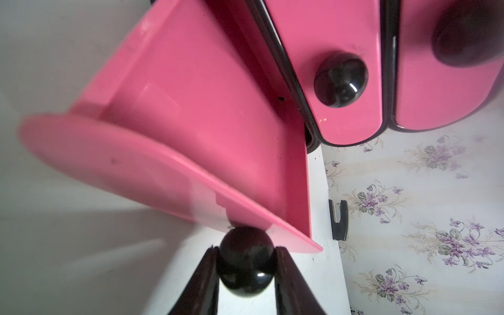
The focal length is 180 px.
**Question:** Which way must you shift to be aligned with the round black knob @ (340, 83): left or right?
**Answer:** right

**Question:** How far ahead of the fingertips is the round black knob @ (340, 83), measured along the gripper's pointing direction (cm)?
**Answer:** ~5.1 centimetres

